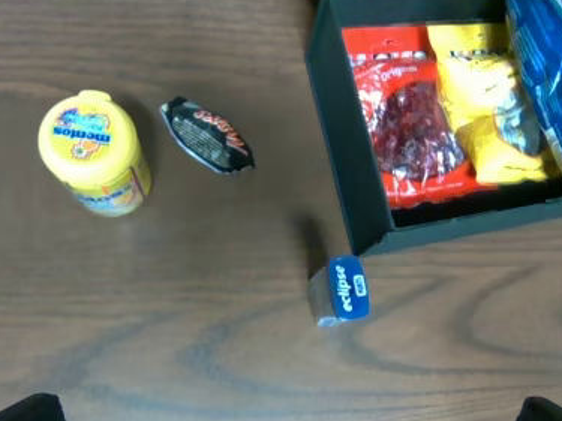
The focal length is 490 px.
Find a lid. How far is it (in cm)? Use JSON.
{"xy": [87, 129], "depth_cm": 28.3}
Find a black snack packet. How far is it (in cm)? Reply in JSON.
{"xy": [207, 137], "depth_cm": 37.5}
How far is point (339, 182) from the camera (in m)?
0.387
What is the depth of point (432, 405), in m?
0.369
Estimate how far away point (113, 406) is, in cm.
33.9
